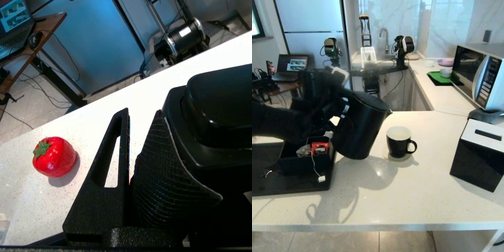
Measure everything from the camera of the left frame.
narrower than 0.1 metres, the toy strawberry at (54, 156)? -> Yes.
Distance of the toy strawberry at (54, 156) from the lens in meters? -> The camera is separated from the toy strawberry at (54, 156) by 0.400 metres.
